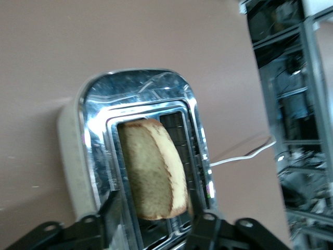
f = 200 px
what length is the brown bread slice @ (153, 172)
100 millimetres
